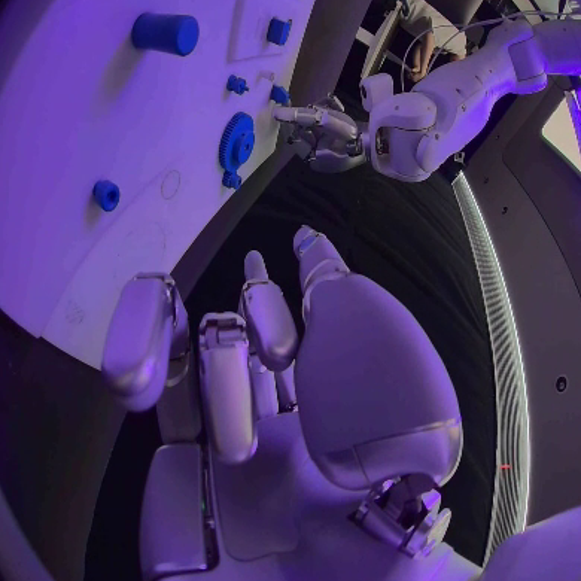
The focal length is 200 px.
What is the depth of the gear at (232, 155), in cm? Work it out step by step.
Actual span: about 7.7 cm
Edge pixels: (223, 184), (247, 113)
Apparent span = sqrt((247 - 223)^2 + (184 - 113)^2) = 75 px
Depth = focal length * actual span / apparent span = 200 * 7.7 / 75 = 20.5 cm
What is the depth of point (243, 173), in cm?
28.0
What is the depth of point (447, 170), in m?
2.091
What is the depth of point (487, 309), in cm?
118.9
